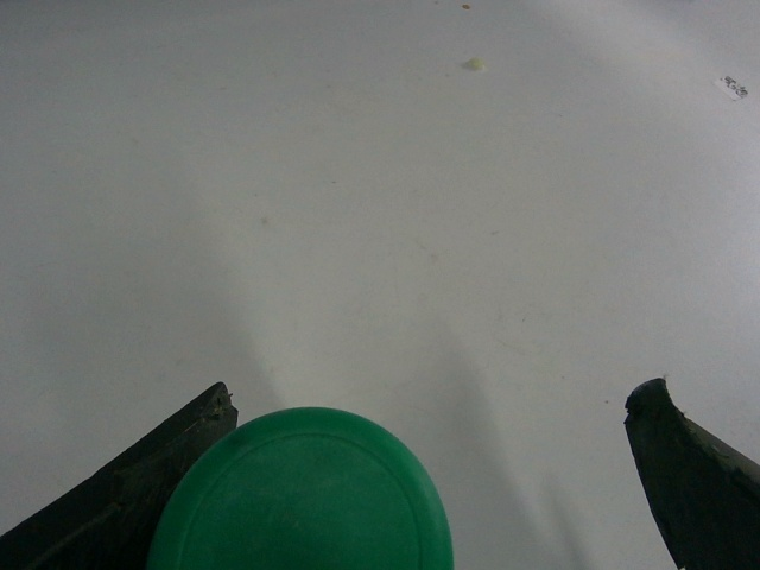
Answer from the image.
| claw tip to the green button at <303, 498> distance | 0.038 m |
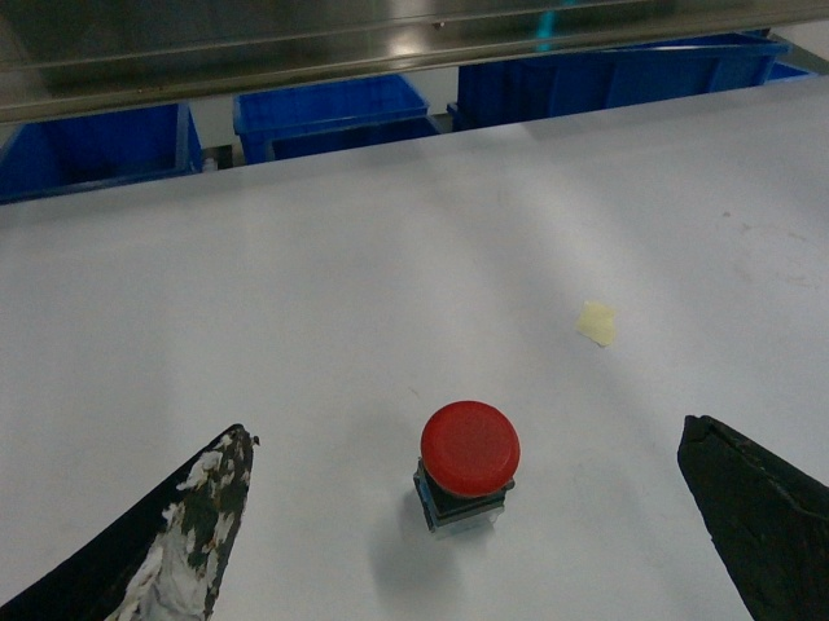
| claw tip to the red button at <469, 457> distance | 0.099 m |
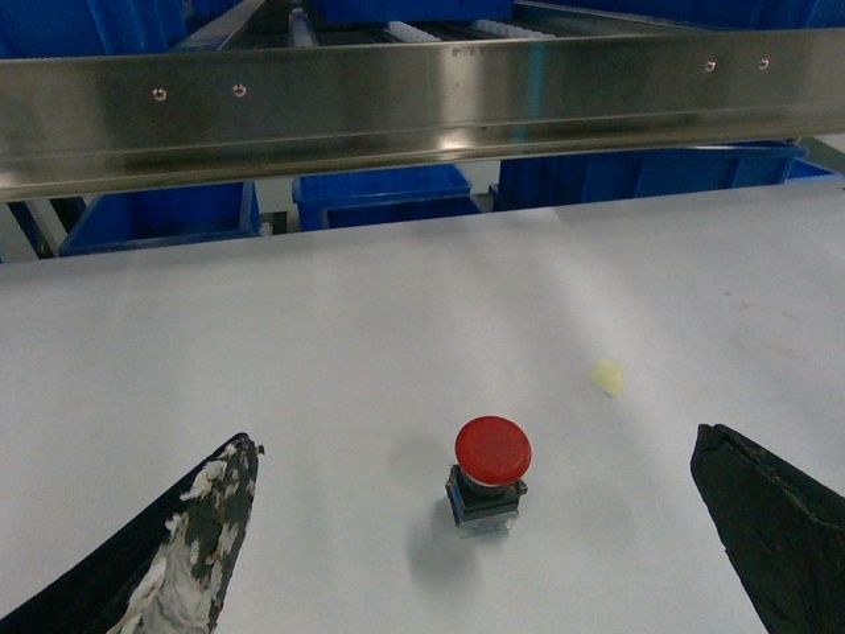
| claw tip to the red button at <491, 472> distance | 0.162 m |
